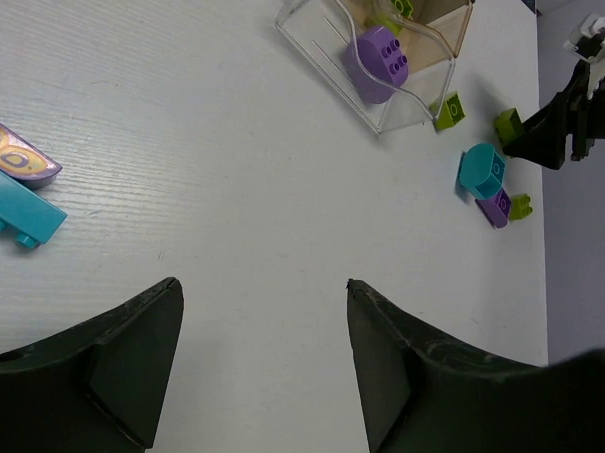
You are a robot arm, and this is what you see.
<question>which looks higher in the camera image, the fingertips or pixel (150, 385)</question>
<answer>the fingertips</answer>
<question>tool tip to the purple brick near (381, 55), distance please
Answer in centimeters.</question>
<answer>29.0 cm</answer>
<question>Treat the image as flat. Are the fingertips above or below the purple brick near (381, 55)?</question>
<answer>below</answer>
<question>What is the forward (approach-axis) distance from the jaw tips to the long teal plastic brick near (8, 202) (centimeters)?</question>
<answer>5.3 cm</answer>
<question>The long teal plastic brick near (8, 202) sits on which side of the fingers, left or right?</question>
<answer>left</answer>
